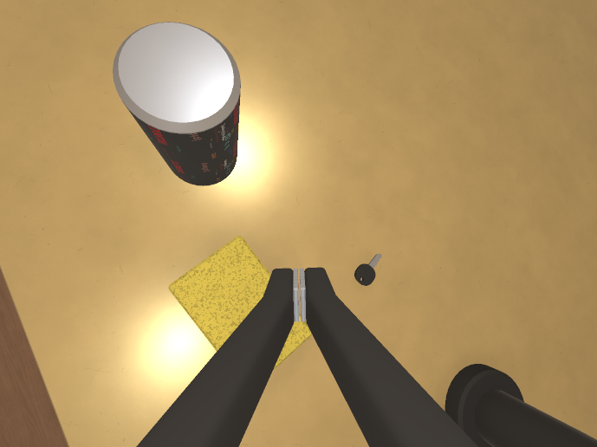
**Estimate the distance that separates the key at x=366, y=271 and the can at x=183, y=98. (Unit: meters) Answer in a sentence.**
I'd say 0.229m.

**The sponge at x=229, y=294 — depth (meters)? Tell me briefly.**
Close to 0.221m.

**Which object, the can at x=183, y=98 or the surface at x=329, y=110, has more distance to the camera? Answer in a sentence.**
That's the surface at x=329, y=110.

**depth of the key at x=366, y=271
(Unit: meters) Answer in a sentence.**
It's 0.284m away.

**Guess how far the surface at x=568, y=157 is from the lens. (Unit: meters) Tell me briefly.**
0.386m or so.

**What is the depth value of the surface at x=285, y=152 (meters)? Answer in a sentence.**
That's 0.281m.

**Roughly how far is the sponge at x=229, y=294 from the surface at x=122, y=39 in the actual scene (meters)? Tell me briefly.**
roughly 0.265m

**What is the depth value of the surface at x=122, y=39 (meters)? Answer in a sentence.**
It's about 0.254m away.

